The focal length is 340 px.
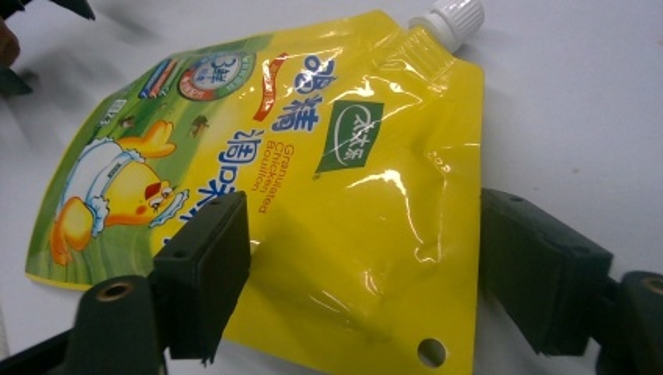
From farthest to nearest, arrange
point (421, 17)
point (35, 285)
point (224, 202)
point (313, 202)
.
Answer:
point (35, 285) → point (421, 17) → point (313, 202) → point (224, 202)

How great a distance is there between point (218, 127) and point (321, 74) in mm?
50

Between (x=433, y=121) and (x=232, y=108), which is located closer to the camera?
(x=433, y=121)

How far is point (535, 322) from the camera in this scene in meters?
0.065

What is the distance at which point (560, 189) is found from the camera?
10.5cm

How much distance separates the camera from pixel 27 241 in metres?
0.181

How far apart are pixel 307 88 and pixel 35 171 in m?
0.194

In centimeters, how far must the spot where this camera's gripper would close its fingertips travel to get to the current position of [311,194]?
1.6

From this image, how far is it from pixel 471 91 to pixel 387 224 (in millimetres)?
55

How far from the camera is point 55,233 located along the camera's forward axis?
14.7 centimetres

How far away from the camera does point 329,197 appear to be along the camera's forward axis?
11.0 centimetres

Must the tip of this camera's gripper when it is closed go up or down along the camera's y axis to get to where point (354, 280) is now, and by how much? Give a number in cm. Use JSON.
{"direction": "down", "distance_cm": 1.9}

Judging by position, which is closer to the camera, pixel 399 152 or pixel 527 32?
pixel 399 152

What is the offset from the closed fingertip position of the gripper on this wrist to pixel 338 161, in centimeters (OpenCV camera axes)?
(-0.6, -1.5, 0.4)

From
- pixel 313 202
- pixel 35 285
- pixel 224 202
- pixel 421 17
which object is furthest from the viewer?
pixel 35 285

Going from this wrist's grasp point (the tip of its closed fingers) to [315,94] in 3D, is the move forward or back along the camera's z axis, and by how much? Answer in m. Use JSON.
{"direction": "forward", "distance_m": 0.027}

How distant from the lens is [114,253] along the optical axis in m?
0.129

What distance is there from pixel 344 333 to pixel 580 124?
10.4cm

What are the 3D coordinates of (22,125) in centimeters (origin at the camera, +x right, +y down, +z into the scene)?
(-23.0, -4.6, 25.2)

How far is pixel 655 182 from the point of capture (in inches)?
3.85

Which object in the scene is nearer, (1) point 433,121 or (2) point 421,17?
(1) point 433,121

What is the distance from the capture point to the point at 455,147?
105 mm

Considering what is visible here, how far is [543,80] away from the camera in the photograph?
12.8cm

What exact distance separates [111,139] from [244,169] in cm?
7.9

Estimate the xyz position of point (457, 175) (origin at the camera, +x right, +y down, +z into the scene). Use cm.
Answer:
(3.8, -0.3, 10.1)

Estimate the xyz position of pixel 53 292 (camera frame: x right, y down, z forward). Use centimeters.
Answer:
(-12.7, 4.8, 15.4)

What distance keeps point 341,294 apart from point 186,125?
0.105m
